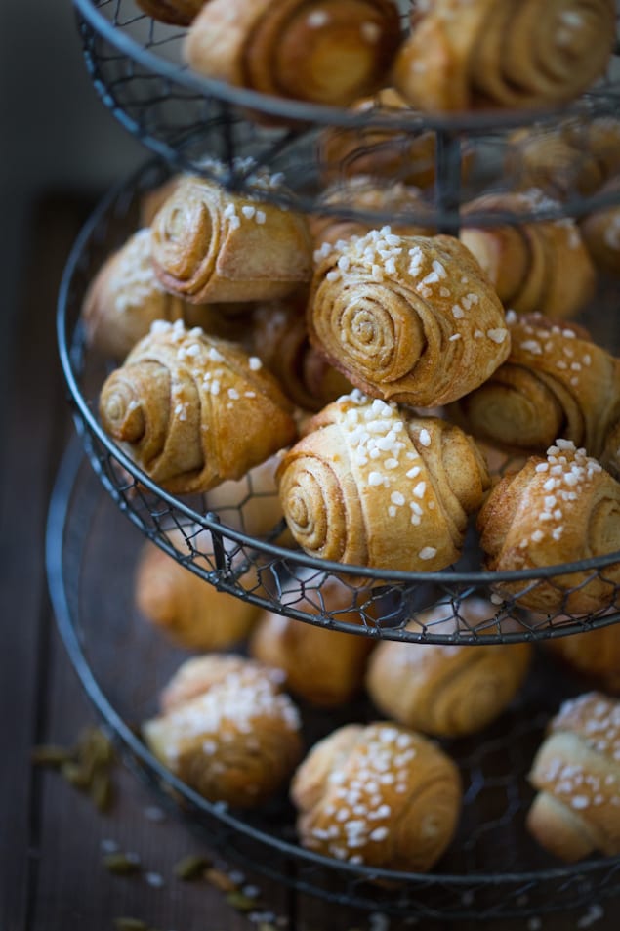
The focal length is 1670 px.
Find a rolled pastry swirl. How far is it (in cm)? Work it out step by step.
Location: (382, 486)
Opposite edges: (278, 474), (481, 499)
Span in pixels = sqrt((481 - 278)**2 + (499 - 474)**2) = 205 px
Real span ~ 7.2 cm
Distance from the camera = focal length * real span / span in pixels = 1670 * 7.2 / 205 = 58.7 cm
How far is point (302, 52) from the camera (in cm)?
52.6
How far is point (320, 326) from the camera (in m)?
0.611
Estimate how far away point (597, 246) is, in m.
0.741
